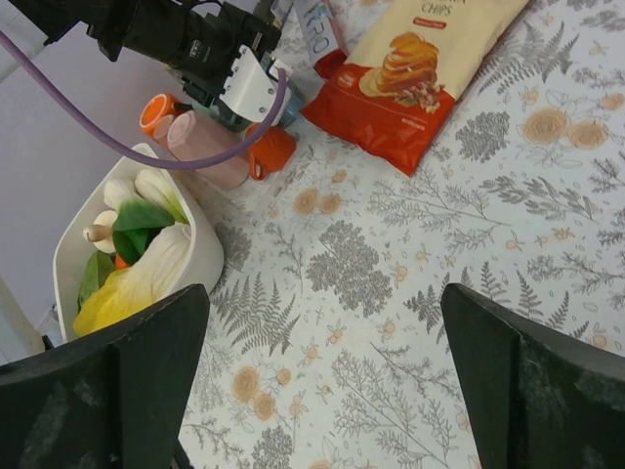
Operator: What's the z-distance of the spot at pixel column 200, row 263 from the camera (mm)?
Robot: 545 millimeters from the camera.
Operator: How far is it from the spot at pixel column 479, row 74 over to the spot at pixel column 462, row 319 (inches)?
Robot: Best guess: 17.0 inches.
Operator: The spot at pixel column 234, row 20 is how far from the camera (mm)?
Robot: Around 464 millimeters.
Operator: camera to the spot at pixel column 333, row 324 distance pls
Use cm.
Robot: Roughly 45.8 centimeters.
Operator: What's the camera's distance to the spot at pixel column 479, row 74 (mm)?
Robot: Around 478 millimeters.
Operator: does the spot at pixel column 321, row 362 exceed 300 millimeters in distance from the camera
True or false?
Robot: true
